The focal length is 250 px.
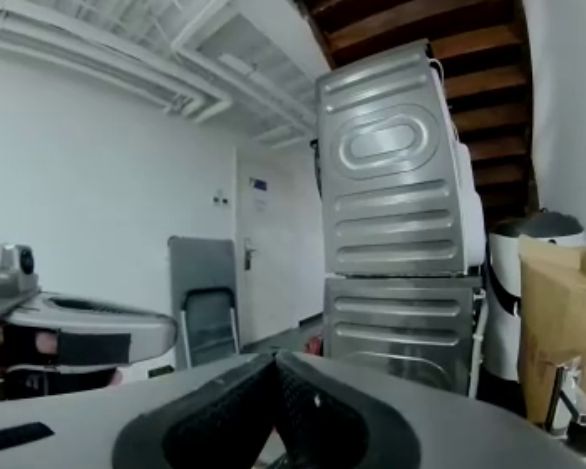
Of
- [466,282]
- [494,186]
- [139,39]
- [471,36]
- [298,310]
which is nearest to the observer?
[466,282]

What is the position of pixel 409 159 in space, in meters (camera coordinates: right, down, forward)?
(0.380, -0.240, 0.772)

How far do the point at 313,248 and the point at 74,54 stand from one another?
3384mm

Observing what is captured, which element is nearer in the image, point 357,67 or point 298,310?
point 357,67

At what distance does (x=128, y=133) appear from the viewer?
1609 millimetres

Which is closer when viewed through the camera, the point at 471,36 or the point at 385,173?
the point at 385,173

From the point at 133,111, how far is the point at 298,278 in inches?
102.99

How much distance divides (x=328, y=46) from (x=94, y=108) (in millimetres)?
1693

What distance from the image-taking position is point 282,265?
301.3 cm

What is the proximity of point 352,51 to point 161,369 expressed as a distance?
2.67 m

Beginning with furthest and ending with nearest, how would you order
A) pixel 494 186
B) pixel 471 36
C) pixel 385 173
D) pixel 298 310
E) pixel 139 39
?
pixel 298 310 > pixel 494 186 > pixel 139 39 > pixel 471 36 > pixel 385 173

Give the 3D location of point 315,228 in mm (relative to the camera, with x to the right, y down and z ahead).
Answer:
(336, -86, 3726)

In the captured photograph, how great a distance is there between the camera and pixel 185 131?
203.4cm

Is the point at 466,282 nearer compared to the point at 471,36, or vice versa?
the point at 466,282

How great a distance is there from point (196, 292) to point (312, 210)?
2290mm

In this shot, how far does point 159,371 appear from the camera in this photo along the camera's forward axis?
5.521 feet

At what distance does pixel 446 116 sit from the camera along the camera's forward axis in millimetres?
720

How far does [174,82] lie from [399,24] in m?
1.59

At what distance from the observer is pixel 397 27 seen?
1.18m

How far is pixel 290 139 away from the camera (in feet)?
9.45

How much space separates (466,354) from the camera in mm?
645

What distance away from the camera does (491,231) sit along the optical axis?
1.25 meters

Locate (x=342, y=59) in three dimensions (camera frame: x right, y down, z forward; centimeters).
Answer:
(34.6, -116.2, 148.0)
